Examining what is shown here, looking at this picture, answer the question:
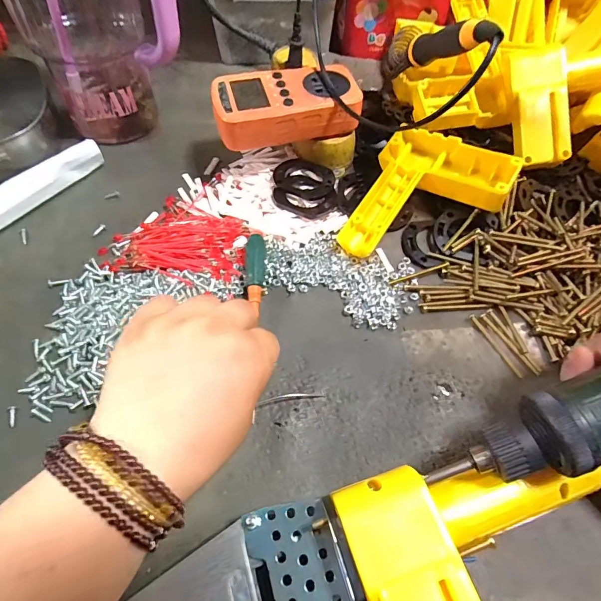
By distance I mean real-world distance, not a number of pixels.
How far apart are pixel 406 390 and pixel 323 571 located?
4.83 inches

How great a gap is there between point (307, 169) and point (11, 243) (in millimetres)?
270

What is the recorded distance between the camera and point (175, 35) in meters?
0.328

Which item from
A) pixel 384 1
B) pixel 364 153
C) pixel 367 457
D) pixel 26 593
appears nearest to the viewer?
pixel 26 593

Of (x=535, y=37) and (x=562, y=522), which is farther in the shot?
(x=535, y=37)

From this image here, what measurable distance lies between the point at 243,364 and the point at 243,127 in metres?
0.220

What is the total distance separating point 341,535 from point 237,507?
0.077 metres

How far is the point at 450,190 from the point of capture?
0.344m

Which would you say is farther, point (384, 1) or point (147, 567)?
point (384, 1)

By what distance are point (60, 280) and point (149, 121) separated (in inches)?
8.34

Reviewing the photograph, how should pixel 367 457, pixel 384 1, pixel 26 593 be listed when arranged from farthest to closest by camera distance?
1. pixel 384 1
2. pixel 367 457
3. pixel 26 593

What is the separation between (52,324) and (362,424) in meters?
0.240

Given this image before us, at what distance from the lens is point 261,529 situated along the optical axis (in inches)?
8.16

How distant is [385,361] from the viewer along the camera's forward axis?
0.283m

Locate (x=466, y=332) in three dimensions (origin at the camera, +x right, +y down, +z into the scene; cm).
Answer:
(12.8, 2.4, 29.8)

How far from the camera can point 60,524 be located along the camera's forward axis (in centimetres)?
14.5

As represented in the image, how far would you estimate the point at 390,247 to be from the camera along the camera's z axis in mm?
345

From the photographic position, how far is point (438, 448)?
24.6cm

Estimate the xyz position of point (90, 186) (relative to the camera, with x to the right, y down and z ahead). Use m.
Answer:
(-0.204, -0.110, 0.375)

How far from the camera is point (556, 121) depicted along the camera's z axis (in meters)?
0.366

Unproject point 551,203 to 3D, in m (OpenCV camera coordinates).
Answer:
(0.226, -0.088, 0.349)

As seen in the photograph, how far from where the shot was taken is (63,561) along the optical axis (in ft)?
0.458

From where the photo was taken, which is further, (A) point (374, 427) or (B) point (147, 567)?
(A) point (374, 427)
